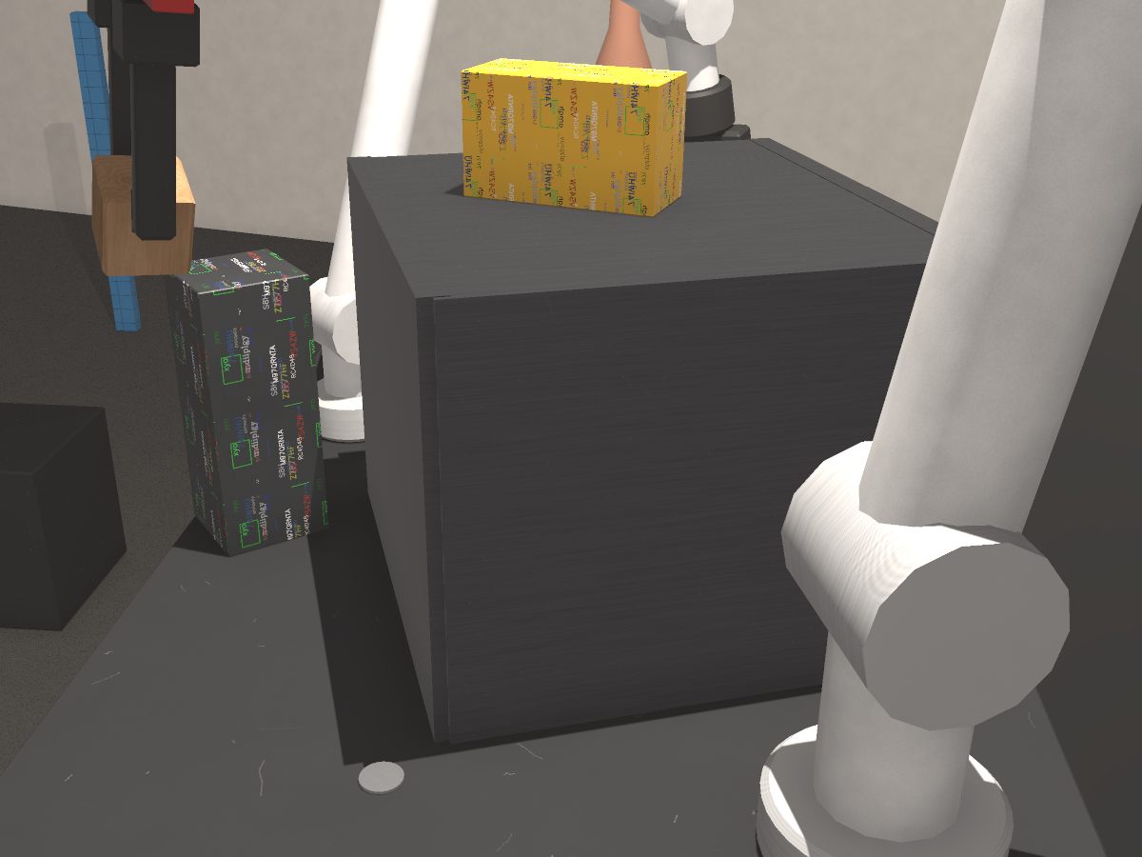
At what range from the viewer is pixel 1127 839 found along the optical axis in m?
0.98

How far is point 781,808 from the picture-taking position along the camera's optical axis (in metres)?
0.60

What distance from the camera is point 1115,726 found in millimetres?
1012

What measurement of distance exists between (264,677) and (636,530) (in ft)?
0.82

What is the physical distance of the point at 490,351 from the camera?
604 millimetres

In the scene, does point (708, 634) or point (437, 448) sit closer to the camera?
point (437, 448)

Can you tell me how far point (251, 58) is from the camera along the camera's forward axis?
14.995ft

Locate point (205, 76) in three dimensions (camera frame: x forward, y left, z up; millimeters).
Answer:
(4663, 1362, 1309)

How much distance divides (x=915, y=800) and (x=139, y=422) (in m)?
2.96

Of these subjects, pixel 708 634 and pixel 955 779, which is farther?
pixel 708 634

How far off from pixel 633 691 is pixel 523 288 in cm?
24.9

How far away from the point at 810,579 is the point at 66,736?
422 millimetres

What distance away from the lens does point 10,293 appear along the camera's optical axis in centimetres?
417.1

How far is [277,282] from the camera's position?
2.695 ft

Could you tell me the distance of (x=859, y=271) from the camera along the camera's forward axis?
64.0 centimetres

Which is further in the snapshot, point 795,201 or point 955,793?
point 795,201

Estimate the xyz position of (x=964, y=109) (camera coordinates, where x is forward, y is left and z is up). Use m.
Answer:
(3.840, -1.206, 0.976)
